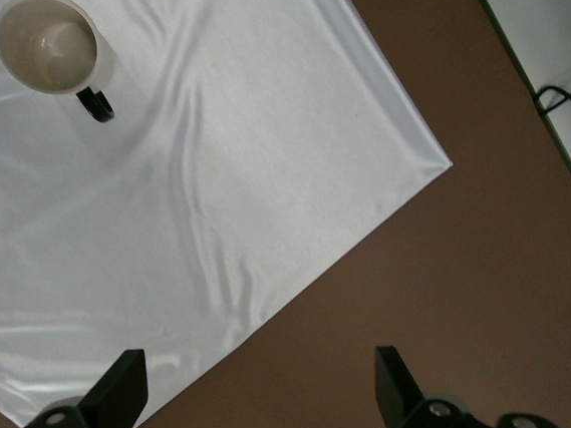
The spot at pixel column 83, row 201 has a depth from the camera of 48.3 centimetres.
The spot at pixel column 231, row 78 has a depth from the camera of 49.4 centimetres.
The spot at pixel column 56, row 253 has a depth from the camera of 48.7 centimetres.
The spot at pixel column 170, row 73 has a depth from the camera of 47.7 centimetres.
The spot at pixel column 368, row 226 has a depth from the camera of 57.3 centimetres.
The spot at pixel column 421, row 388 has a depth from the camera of 64.9 centimetres.
